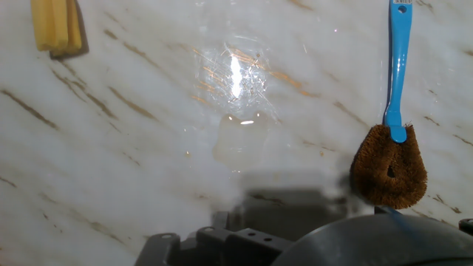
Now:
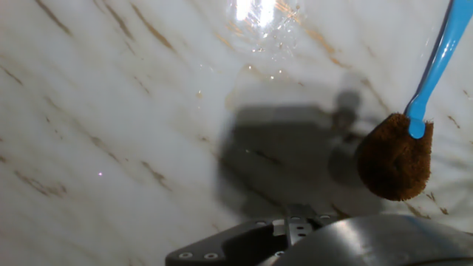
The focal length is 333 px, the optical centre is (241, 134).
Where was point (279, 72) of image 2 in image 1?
[257, 116]
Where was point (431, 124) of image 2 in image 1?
[410, 126]
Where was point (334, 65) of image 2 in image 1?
[305, 96]
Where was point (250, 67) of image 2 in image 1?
[230, 117]
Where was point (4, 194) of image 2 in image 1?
out of view
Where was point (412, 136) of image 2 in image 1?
[397, 141]
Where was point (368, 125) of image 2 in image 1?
[354, 144]
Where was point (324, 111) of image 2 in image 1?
[309, 140]
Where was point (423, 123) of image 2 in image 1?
[403, 128]
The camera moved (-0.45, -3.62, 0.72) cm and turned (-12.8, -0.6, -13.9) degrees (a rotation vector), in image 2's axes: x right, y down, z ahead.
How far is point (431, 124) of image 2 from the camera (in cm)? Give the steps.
In image 1: (410, 126)
Lens distortion: small
Corrected for the turn = (410, 126) rotated by (12.8, 0.6, 13.9) degrees = (423, 93)
Shift in y = 93 - 124 = -31 px
Pixels from centre = 93 - 134 = -41 px
Depth = (focal length * move down - pixels from centre * move ahead) / shift = (333 * (-3.62) - (-41) * 0.72) / (-31) = (-1205.46 - (-29.52)) / (-31) = -1175.94 / (-31) = 37.9 cm
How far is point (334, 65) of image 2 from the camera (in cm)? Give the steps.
In image 1: (305, 96)
Lens distortion: small
Corrected for the turn = (305, 96) rotated by (12.8, 0.6, 13.9) degrees = (329, 36)
Shift in y = 36 - 65 = -29 px
Pixels from centre = 36 - 134 = -98 px
Depth = (focal length * move down - pixels from centre * move ahead) / shift = (333 * (-3.62) - (-98) * 0.72) / (-29) = (-1205.46 - (-70.56)) / (-29) = -1134.9 / (-29) = 39.1 cm
